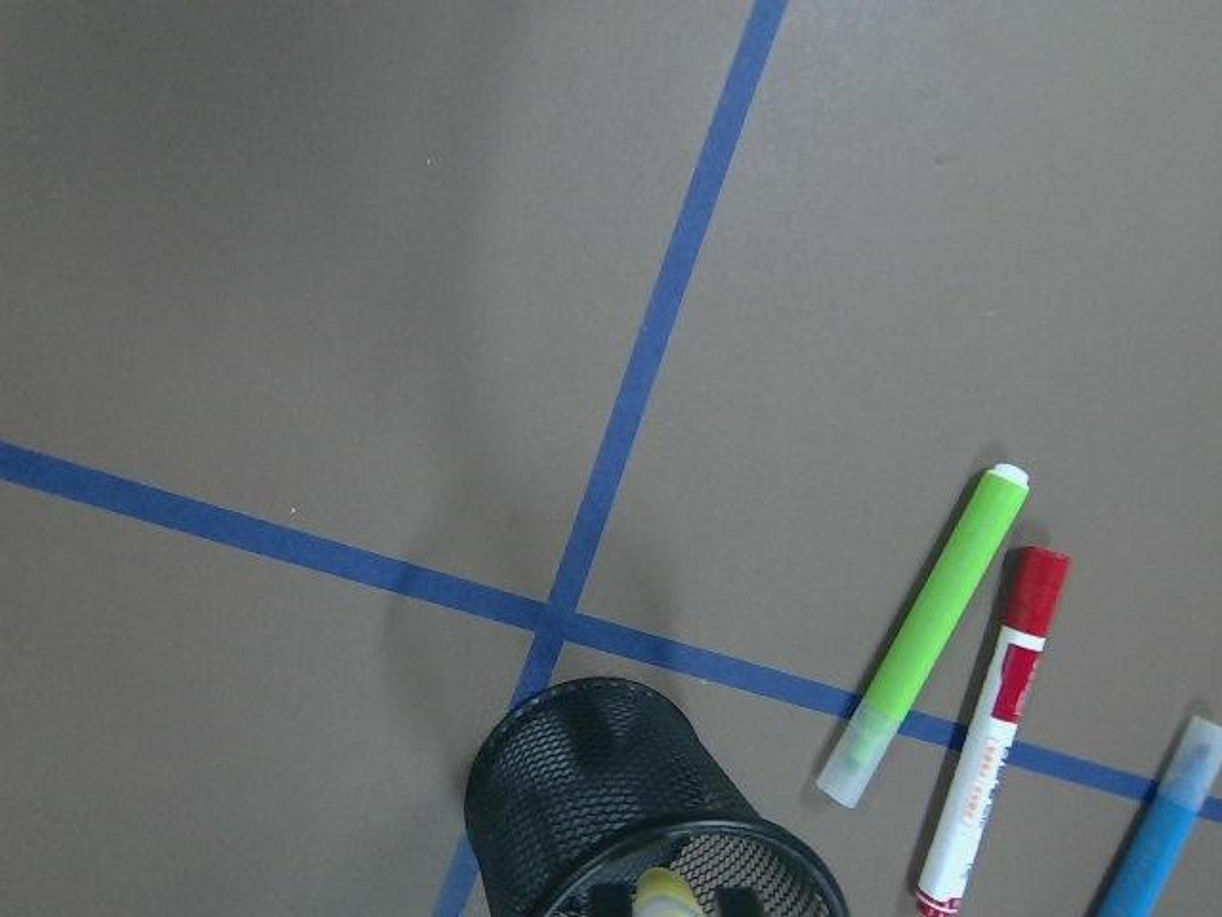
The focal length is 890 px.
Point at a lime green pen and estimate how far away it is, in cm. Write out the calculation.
Pixel: (995, 505)
Opposite edges: (835, 798), (1015, 467)
Size in the image = √((1015 - 835)² + (798 - 467)²) = 377 px
Actual size ≈ 13.4 cm
Depth = focal length · actual size / size in the image = 890 · 13.4 / 377 = 31.6 cm
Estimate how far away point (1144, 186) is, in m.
0.317
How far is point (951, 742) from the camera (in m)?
0.333
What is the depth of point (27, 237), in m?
0.235
